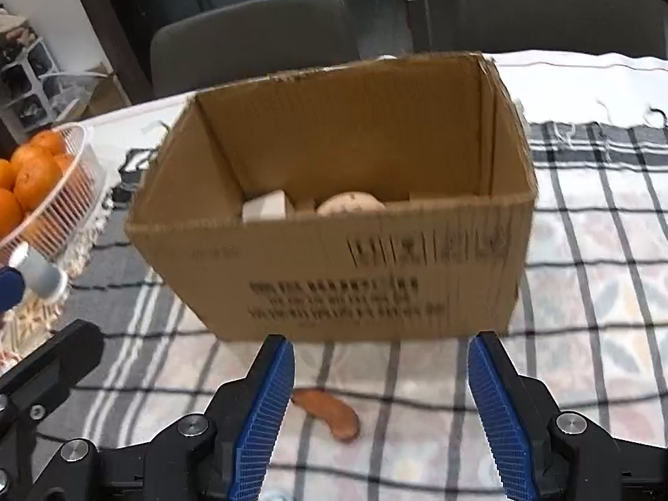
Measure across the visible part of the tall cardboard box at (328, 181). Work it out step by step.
Real size ≈ 20.1 cm
Edges: (318, 70), (343, 340)
Size in pixels = √((343 - 318)² + (340 - 70)²) = 271 px
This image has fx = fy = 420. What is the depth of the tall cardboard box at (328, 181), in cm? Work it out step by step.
Distance = focal length · real size / size in pixels = 420 · 20.1 / 271 = 31.2 cm
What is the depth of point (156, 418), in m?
0.294
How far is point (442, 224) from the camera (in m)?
0.198
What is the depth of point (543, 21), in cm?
57.3
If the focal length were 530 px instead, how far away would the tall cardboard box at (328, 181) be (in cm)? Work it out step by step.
Distance = focal length · real size / size in pixels = 530 · 20.1 / 271 = 39.3 cm
